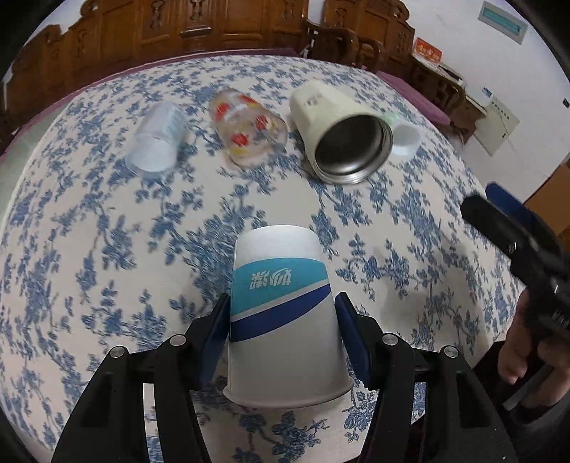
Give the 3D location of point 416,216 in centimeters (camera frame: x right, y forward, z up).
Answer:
(16.5, 23.7, 3.2)

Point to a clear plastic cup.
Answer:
(157, 139)

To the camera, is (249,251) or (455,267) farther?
(455,267)

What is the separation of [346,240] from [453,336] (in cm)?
16.7

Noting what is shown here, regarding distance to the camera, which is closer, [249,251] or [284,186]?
[249,251]

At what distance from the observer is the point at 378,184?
0.816 ft

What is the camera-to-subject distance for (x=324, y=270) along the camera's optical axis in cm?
11.1

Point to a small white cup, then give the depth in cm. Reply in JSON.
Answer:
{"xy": [404, 137], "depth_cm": 26.9}

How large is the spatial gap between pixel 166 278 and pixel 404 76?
178.0 centimetres

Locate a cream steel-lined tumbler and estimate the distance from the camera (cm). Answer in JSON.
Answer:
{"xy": [342, 135], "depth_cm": 22.7}

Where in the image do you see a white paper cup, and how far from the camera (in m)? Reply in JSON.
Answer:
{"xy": [285, 313], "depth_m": 0.089}

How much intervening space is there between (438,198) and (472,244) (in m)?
0.090

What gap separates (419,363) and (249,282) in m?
0.081

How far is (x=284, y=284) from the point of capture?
95 mm

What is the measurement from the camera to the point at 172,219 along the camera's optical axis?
0.181 meters

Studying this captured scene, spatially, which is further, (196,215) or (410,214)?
(410,214)

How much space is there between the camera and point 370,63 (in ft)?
1.989

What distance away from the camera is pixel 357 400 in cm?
13.4

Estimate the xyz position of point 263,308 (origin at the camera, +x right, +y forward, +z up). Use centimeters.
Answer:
(-0.9, 9.0, -2.9)

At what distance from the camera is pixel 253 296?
0.310ft

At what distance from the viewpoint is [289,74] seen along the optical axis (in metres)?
0.389

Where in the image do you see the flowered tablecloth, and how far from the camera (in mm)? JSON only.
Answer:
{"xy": [107, 232], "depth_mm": 162}
